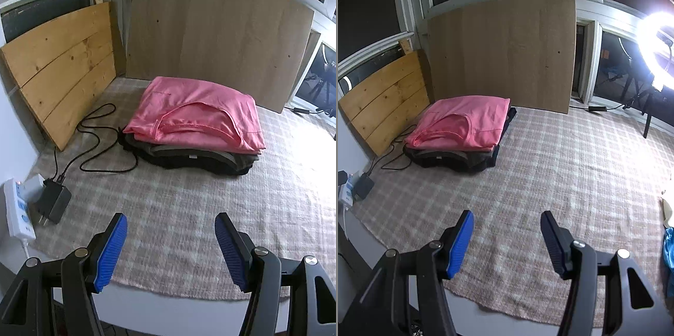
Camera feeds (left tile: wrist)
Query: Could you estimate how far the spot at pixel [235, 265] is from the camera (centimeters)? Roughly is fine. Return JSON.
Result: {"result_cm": 7}
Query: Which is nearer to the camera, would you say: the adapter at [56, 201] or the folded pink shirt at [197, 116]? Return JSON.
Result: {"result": "adapter"}
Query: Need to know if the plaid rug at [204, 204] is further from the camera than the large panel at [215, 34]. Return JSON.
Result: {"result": false}
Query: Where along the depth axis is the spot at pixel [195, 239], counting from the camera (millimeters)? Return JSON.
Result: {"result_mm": 275}
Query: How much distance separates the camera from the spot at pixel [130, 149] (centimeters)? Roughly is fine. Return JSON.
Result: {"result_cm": 36}
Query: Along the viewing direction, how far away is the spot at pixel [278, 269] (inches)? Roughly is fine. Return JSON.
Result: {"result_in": 2}
